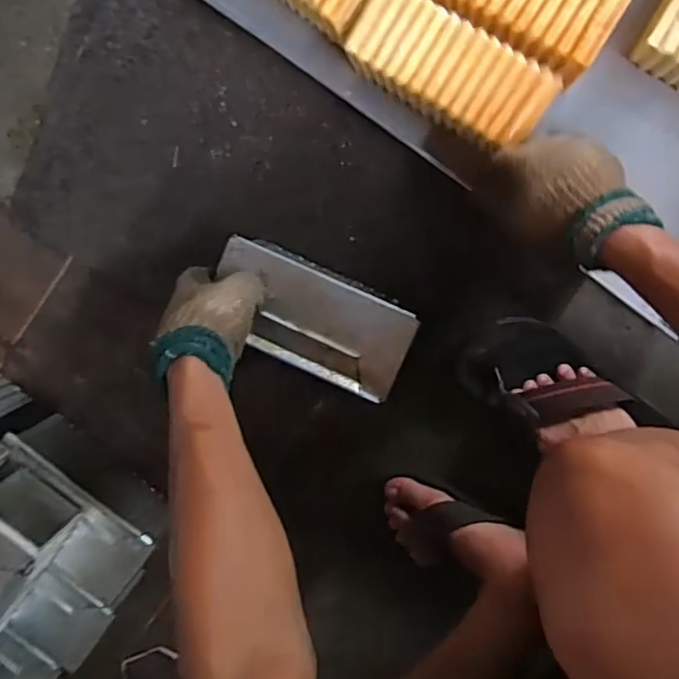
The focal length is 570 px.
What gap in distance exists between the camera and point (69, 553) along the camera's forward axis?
0.686 m

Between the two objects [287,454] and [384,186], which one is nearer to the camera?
[384,186]

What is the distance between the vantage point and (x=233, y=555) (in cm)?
37.8

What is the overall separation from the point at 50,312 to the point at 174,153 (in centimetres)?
24.9

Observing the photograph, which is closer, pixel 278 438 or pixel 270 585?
pixel 270 585

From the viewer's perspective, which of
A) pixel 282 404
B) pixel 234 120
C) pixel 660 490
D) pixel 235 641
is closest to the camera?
pixel 660 490

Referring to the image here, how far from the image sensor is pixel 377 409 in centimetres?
72.0

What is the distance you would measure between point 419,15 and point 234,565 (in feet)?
1.529

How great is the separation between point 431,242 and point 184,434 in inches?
12.61

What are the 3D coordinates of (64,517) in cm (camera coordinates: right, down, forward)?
(-29.5, 18.6, 68.0)

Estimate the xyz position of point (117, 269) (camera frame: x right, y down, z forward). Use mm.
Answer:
(-255, -86, 681)

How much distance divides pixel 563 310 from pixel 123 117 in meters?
0.534

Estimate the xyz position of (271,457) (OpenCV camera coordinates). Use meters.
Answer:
(-0.076, 0.131, 0.698)

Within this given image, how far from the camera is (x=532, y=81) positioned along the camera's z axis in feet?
1.590

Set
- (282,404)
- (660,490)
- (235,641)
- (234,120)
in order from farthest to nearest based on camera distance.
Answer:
(282,404) → (234,120) → (235,641) → (660,490)

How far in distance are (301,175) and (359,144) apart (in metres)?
0.075

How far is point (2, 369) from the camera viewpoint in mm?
745

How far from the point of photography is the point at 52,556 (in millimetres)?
694

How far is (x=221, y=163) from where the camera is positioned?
636 mm

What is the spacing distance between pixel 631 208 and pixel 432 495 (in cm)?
37.9

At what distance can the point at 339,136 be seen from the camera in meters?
0.605

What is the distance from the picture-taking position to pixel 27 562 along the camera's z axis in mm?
607
